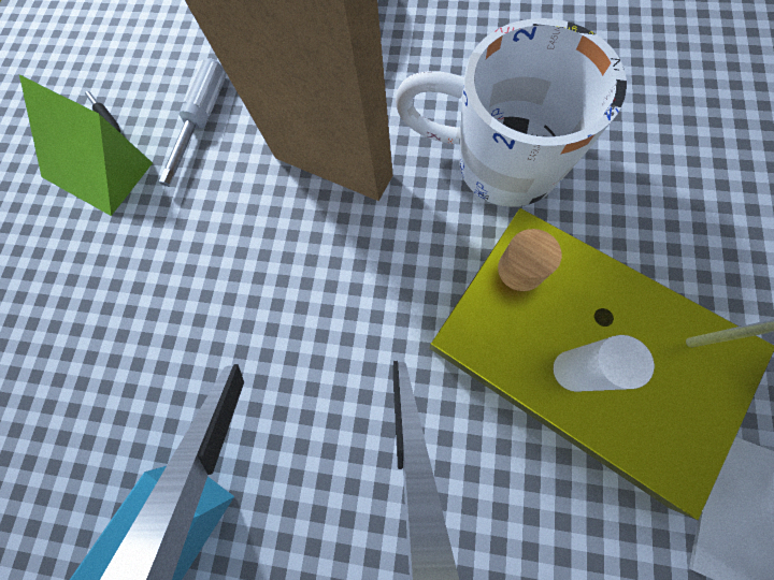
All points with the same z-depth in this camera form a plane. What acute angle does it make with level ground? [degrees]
17°.
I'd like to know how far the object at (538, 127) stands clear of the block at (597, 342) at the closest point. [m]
0.01 m.
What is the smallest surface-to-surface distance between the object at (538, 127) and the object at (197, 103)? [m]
0.14 m.
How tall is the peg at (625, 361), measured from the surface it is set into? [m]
0.05 m.
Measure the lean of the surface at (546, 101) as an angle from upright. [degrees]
5°.
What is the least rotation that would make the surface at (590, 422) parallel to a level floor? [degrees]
0°.
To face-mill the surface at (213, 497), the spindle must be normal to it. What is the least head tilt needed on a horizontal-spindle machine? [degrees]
0°.
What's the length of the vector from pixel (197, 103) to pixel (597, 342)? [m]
0.28 m.
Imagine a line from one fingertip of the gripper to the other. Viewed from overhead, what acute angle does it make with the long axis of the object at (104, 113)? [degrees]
51°.
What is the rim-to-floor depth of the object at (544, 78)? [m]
0.06 m.
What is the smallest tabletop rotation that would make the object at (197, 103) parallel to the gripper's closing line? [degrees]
76°.
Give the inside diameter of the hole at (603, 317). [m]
0.01 m.
